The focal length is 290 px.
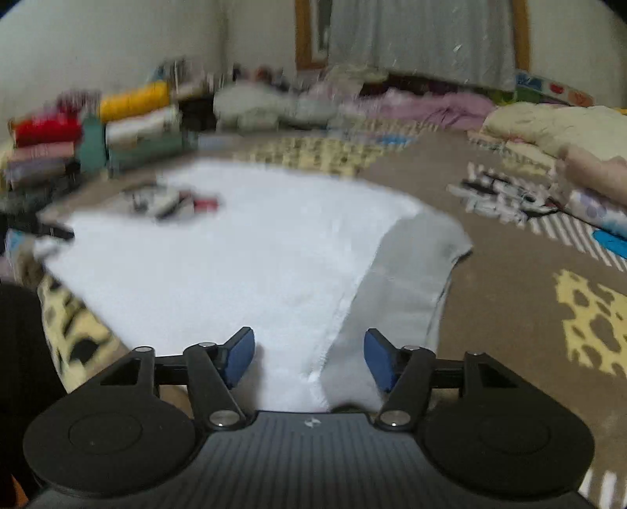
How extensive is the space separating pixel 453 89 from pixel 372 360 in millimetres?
1784

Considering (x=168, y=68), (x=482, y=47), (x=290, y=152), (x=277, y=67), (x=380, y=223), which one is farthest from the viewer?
(x=277, y=67)

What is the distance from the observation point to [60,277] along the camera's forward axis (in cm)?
21.8

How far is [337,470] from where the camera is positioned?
0.138ft

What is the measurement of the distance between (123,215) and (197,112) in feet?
4.649

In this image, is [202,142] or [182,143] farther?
[202,142]

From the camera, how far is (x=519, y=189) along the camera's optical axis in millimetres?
406

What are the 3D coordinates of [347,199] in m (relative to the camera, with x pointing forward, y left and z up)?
(0.311, -0.041, 0.070)

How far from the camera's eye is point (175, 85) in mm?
1426

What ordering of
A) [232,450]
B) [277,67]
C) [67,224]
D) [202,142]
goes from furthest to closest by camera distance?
[277,67] → [202,142] → [67,224] → [232,450]

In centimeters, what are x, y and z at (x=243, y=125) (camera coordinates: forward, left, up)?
(83.8, 21.1, 44.3)

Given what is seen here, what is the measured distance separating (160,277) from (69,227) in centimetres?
25.6

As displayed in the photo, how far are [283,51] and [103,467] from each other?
7.569 ft

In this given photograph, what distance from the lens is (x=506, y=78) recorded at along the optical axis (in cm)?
106.6

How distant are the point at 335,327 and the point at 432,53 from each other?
1749mm

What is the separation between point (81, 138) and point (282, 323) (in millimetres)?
720

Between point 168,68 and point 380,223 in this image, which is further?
point 168,68

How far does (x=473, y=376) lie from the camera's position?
2.71 inches

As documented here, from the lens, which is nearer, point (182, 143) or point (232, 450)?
point (232, 450)

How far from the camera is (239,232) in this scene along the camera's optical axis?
0.253 metres

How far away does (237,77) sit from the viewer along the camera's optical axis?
1906 millimetres

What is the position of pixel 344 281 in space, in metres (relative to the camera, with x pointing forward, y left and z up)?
(0.198, -0.024, -0.012)

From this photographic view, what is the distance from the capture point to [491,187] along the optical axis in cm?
40.4
